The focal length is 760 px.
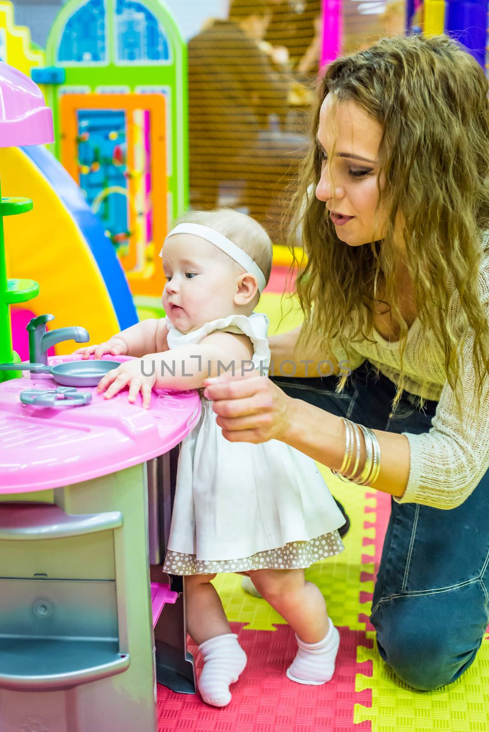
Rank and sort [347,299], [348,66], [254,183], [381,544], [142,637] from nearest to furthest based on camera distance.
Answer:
[142,637] → [348,66] → [347,299] → [381,544] → [254,183]

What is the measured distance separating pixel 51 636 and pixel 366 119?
0.72 metres

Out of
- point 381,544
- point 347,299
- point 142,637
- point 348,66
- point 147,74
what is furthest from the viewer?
point 147,74

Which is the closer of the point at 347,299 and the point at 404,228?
the point at 404,228

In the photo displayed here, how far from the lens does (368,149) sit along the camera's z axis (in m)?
0.97

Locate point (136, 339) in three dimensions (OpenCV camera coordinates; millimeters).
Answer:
(-168, -42, 1187)

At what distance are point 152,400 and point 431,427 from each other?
1.76 feet

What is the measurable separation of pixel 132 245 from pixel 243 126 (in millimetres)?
1326

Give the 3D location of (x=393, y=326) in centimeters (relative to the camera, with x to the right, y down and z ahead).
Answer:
(24, -6, 122)

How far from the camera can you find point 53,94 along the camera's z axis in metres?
3.16

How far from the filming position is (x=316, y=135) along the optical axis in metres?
1.11

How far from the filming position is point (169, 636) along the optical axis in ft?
3.57

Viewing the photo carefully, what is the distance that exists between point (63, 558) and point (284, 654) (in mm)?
489

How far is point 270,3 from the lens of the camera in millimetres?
4336

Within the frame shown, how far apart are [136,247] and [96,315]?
1.78 metres

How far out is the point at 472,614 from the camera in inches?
44.9

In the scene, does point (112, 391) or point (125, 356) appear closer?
point (112, 391)

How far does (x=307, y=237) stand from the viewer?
1203 millimetres

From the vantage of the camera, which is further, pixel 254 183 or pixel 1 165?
pixel 254 183

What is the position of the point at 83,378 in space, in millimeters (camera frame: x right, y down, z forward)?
(-200, 16, 950)

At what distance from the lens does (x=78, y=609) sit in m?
0.85

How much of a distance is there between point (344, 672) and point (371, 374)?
0.53 metres

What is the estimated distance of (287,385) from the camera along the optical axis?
144cm
